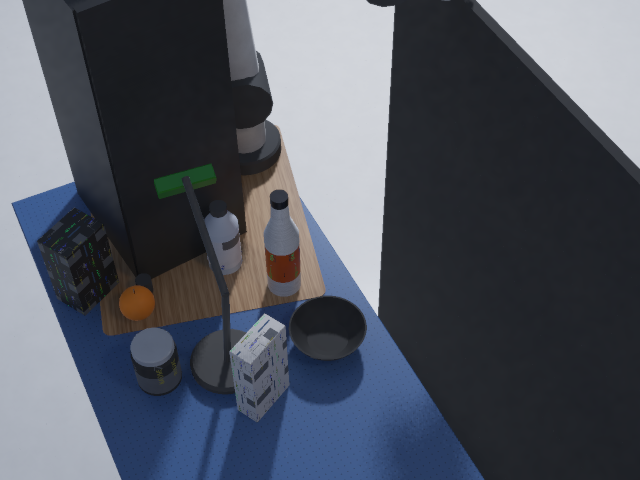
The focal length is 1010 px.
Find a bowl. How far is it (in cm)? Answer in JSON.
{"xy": [327, 328], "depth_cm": 174.3}
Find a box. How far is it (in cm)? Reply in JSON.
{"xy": [260, 367], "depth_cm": 153.6}
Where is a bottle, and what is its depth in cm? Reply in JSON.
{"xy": [224, 237], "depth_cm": 174.7}
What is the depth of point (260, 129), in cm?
195.0
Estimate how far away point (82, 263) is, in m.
1.69
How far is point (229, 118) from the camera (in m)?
1.66
